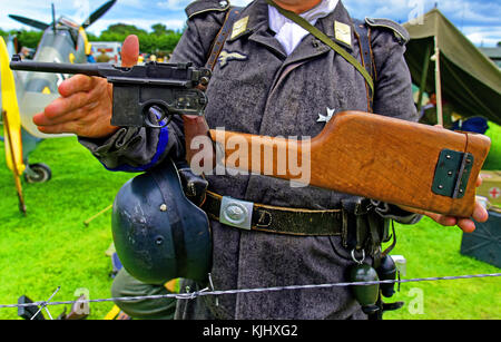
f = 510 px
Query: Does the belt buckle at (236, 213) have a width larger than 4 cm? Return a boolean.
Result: true
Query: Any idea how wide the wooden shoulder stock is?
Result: about 12.4 cm
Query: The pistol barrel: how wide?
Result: about 1.4 cm
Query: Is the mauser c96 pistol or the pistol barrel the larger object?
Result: the mauser c96 pistol
